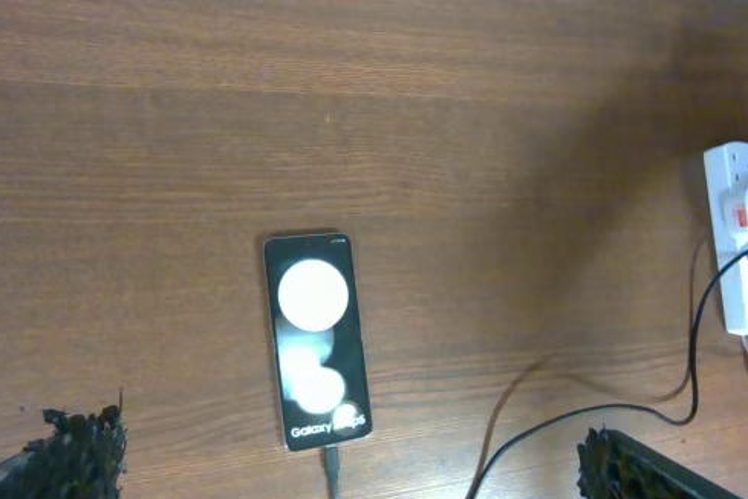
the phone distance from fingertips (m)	0.30
